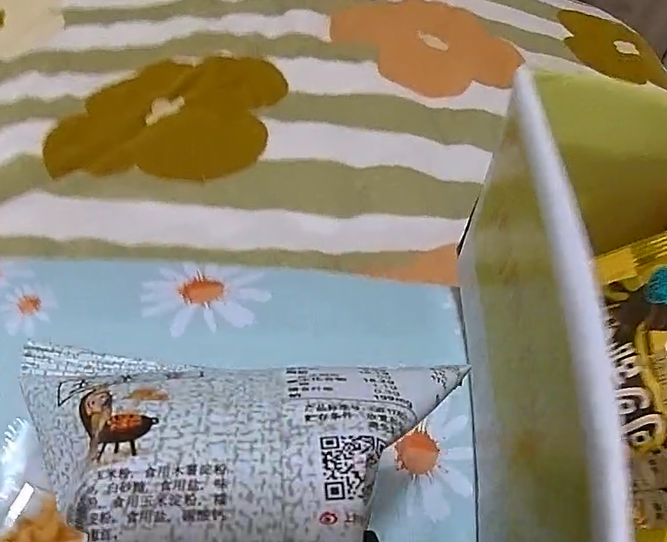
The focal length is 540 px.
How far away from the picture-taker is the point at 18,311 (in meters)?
0.240

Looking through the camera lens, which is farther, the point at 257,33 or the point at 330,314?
the point at 257,33

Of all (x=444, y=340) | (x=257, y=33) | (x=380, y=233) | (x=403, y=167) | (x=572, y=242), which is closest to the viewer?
(x=572, y=242)

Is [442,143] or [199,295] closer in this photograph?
[199,295]

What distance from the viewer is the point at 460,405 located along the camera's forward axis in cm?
23.1

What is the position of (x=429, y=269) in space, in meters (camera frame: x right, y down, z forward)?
(0.088, -0.004, 0.493)

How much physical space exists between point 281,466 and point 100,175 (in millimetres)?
533

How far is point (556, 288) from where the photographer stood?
0.468 feet

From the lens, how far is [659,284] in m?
0.176

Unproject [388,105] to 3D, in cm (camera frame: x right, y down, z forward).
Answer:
(7.3, -21.1, 65.9)

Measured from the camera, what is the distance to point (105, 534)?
7.2cm

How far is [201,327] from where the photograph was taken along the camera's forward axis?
24.5cm

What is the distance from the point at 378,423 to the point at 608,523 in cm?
5.6

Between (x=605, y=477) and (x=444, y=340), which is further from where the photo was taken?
(x=444, y=340)

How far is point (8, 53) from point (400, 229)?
2.169 feet

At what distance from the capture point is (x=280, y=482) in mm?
76

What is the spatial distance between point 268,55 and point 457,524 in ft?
2.149

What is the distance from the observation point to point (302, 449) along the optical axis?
0.267ft

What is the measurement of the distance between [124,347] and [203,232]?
28.3 centimetres

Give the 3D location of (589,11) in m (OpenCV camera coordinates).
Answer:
(0.545, -0.573, 0.955)

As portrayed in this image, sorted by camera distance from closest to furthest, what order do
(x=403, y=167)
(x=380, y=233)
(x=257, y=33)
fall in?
1. (x=380, y=233)
2. (x=403, y=167)
3. (x=257, y=33)

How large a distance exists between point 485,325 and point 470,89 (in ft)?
1.879

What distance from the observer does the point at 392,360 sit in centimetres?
24.6
